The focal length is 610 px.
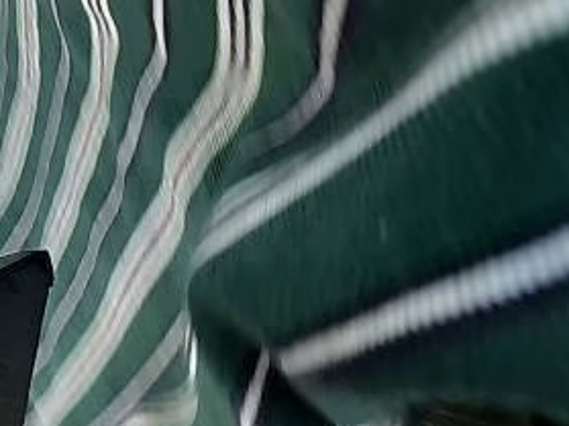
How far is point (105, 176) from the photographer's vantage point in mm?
180

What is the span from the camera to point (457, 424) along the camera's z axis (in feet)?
0.24

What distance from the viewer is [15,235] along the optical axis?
0.24 meters

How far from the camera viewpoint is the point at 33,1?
19.5 cm
